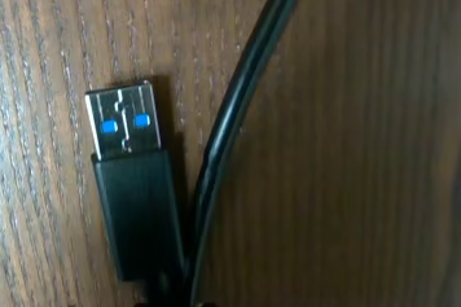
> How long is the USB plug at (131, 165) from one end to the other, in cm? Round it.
4 centimetres
